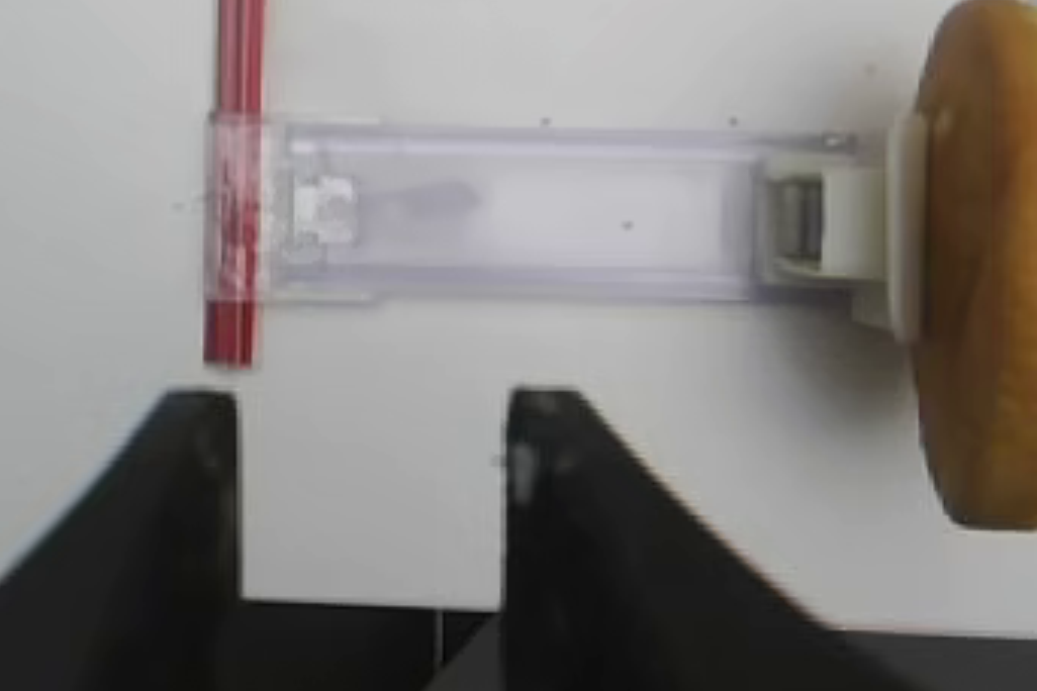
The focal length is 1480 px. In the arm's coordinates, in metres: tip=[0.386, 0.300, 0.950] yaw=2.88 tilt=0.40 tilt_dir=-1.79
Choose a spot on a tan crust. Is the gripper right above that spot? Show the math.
Tan crust: at (1005, 359)
Where the gripper would land: (376, 315)
Gap right in the picture ≈ 0.091 m
Gap up in the picture ≈ 0.001 m
Picture right, in the arm's axes = (cos(yaw), sin(yaw)) = (cos(2.88), sin(2.88)) = (-0.966, 0.259)
Picture up, in the arm's axes = (-sin(yaw), cos(yaw)) = (-0.259, -0.966)
Move = gap right × picture right + gap up × picture up = 0.091 × (-0.966, 0.259) + 0.001 × (-0.259, -0.966) = (-0.088, 0.023) m
Target = tip + move = (0.386, 0.300) + (-0.088, 0.023) = (0.298, 0.323) m
Length of the move = √((-0.088)² + 0.023²) = 0.091 m
Lined up (within 0.02 m)? 0.091 ≥ 0.02, so no
